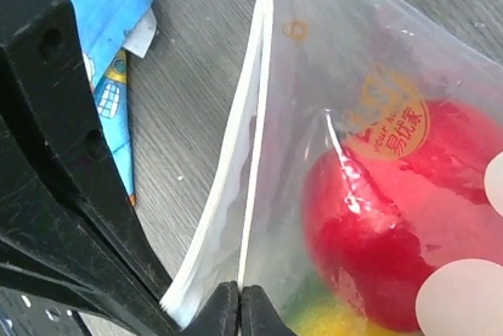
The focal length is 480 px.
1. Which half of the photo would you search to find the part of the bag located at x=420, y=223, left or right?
right
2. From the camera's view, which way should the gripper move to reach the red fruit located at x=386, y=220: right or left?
right
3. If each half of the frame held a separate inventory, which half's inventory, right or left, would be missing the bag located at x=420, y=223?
left
